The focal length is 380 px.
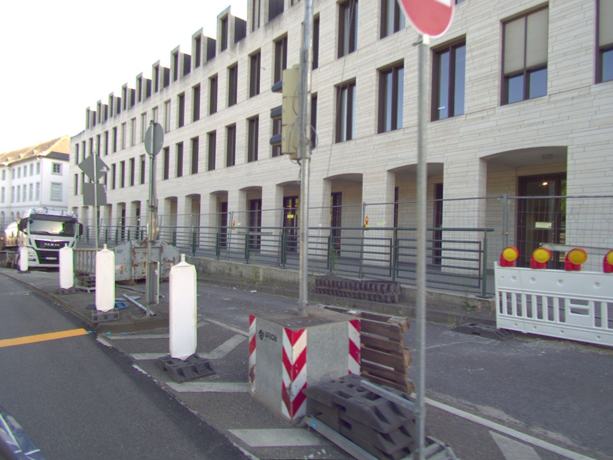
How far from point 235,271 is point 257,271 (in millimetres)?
1358

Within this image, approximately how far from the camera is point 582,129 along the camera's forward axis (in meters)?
9.97

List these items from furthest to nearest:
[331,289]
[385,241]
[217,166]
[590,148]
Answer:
[217,166]
[385,241]
[590,148]
[331,289]

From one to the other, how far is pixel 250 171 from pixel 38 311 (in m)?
14.8

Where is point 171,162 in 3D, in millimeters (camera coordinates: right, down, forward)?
(-10543, -5112, 29882)

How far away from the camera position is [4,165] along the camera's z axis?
64484 millimetres

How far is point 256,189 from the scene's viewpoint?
22.9 meters

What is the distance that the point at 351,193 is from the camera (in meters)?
19.9

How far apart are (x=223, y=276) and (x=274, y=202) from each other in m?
7.31

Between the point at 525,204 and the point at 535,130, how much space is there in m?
3.98

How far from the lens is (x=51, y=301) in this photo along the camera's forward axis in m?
9.60

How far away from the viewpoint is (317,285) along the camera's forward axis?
1002cm

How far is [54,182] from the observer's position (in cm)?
5775

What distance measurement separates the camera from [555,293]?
525cm

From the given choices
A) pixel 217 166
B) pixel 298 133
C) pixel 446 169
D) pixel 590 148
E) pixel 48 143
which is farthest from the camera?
pixel 48 143

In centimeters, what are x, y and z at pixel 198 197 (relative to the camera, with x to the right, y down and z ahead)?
(-814, -238, 2884)

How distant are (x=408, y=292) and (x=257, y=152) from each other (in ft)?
52.4

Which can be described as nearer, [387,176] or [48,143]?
[387,176]

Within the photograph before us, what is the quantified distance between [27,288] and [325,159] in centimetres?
1229

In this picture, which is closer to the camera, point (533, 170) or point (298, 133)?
point (298, 133)

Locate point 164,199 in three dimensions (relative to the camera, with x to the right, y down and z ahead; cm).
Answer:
(-1141, -238, 3062)

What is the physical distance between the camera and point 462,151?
1249 cm

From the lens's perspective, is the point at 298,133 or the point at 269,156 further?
the point at 269,156
